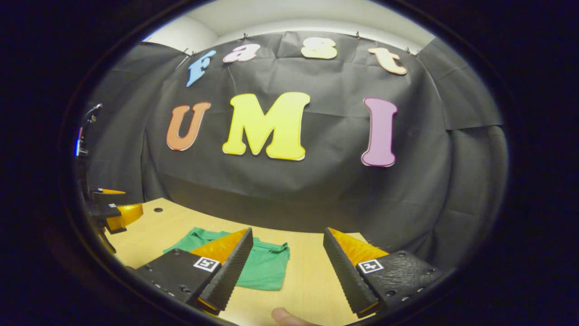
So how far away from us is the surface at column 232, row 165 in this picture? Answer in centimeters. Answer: The camera is 55.4 cm from the surface at column 232, row 165.
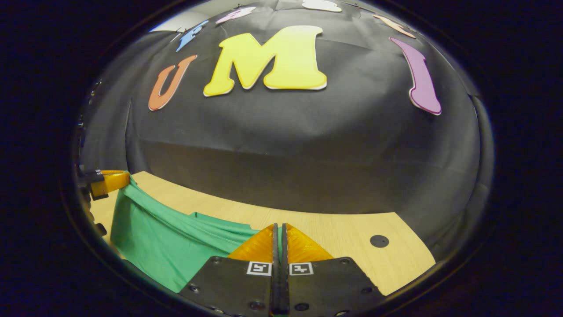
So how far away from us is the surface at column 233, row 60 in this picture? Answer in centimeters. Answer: The camera is 28.9 cm from the surface at column 233, row 60.
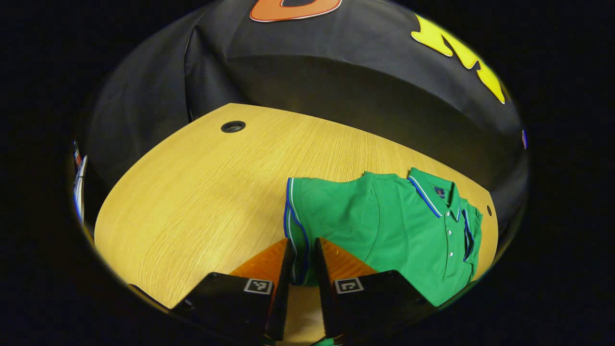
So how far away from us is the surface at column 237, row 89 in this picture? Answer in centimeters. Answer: The camera is 34.4 cm from the surface at column 237, row 89.
